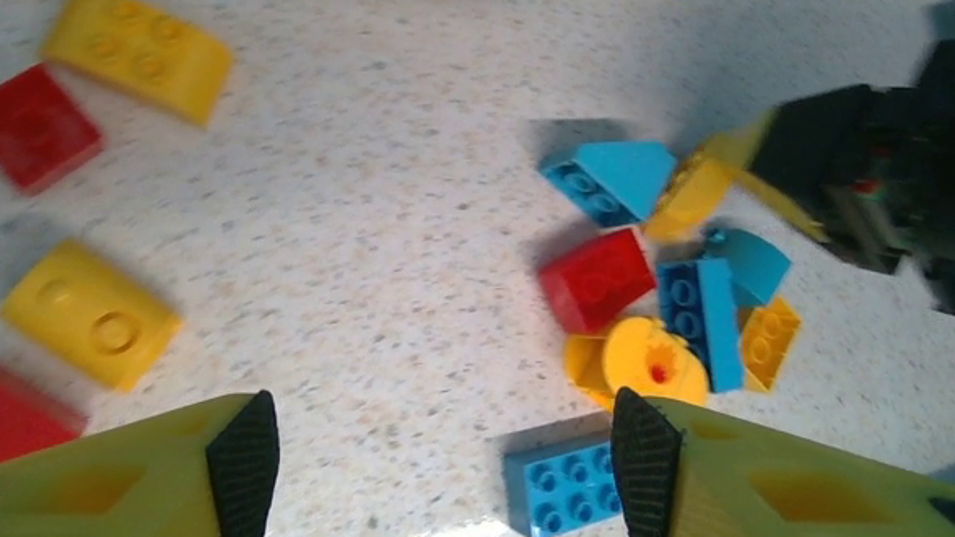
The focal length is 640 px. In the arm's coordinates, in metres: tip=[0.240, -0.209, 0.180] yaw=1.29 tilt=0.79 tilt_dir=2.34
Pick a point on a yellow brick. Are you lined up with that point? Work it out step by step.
Yellow brick: at (150, 54)
Going straight down, the gripper lands at: (253, 360)
Error right in the image ≈ -0.046 m
Error up in the image ≈ 0.109 m
Image right, in the arm's axes = (cos(yaw), sin(yaw)) = (cos(1.29), sin(1.29)) = (0.277, 0.961)
Image up, in the arm's axes = (-sin(yaw), cos(yaw)) = (-0.961, 0.277)
Move = error right × image right + error up × image up = -0.046 × (0.277, 0.961) + 0.109 × (-0.961, 0.277) = (-0.117, -0.014) m
New position = tip + move = (0.240, -0.209) + (-0.117, -0.014) = (0.123, -0.223) m
Length of the move = √((-0.117)² + (-0.014)²) = 0.118 m
Lined up (within 0.02 m)? 0.118 ≥ 0.02, so no
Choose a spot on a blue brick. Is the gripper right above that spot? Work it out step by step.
Blue brick: at (562, 490)
Going straight down, the gripper lands at: (253, 360)
Error right in the image ≈ 0.127 m
Error up in the image ≈ -0.055 m
Image right, in the arm's axes = (cos(yaw), sin(yaw)) = (cos(1.29), sin(1.29)) = (0.277, 0.961)
Image up, in the arm's axes = (-sin(yaw), cos(yaw)) = (-0.961, 0.277)
Move = error right × image right + error up × image up = 0.127 × (0.277, 0.961) + (-0.055) × (-0.961, 0.277) = (0.088, 0.107) m
New position = tip + move = (0.240, -0.209) + (0.088, 0.107) = (0.328, -0.102) m
Length of the move = √(0.088² + 0.107²) = 0.139 m
Lined up (within 0.02 m)? 0.139 ≥ 0.02, so no
